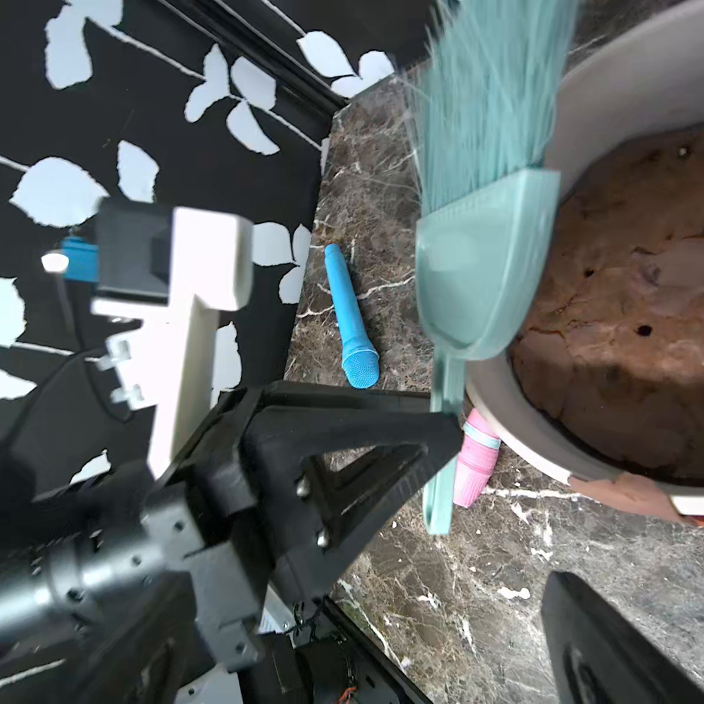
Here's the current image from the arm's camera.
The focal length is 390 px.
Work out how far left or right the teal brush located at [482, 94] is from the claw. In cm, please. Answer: About 3.8 centimeters right.
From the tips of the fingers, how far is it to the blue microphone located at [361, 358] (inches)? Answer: approx 16.0 inches
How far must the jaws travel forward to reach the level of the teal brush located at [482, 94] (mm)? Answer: That'd be 89 millimeters.
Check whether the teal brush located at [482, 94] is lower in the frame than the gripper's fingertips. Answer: No.
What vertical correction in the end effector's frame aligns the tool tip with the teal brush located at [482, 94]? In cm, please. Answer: Go 10.3 centimeters up.
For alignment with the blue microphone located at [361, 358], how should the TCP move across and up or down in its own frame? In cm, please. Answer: Move 0.4 centimeters left and 13.1 centimeters down.
